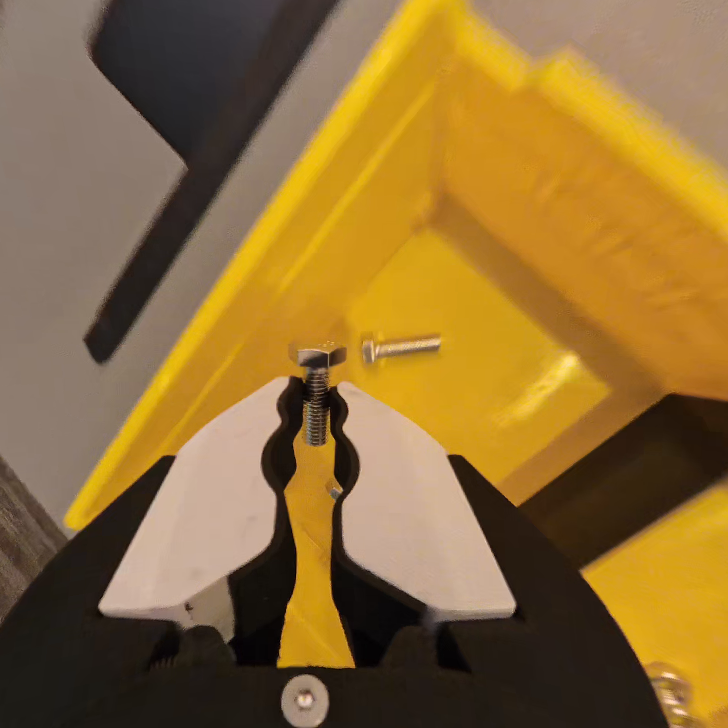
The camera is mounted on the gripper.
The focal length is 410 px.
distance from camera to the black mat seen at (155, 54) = 0.237 metres
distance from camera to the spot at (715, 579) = 0.195 metres
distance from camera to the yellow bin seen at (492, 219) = 0.191 metres
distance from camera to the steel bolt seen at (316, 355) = 0.130 metres
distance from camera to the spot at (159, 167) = 0.243 metres
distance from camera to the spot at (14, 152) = 0.265 metres
